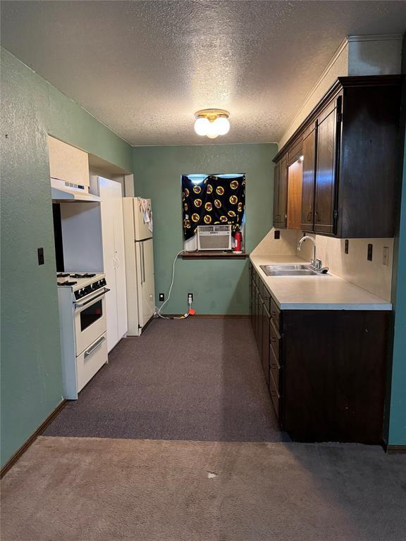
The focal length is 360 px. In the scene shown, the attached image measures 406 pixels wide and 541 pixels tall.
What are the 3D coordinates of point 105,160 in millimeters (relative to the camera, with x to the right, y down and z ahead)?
(-1071, -1203, 3992)

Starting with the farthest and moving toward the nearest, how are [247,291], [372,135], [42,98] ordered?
[247,291] > [42,98] > [372,135]

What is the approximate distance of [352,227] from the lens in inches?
84.4

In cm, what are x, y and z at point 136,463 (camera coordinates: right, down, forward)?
(-39, 114, 215)

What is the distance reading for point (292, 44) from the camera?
2.13 m

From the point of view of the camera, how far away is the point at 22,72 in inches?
91.6

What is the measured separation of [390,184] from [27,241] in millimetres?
2237

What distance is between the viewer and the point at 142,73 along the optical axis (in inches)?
99.4

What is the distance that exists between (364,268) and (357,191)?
64 centimetres

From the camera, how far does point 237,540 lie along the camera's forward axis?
1613mm

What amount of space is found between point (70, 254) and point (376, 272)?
2.76 meters

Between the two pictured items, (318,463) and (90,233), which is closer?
(318,463)

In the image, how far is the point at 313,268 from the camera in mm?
3578

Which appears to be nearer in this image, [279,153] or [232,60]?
[232,60]

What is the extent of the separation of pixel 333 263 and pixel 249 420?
1563 mm

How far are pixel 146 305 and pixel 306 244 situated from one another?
215 cm

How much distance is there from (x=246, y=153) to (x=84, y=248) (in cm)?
266

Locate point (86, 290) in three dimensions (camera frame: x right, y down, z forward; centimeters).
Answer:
(-98, 17, 304)

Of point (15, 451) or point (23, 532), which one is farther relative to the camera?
point (15, 451)

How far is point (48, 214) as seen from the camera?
8.63ft

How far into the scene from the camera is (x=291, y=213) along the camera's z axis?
12.4 feet

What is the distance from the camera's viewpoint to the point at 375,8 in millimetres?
1763

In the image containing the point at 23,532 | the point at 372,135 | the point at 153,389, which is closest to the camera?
the point at 23,532
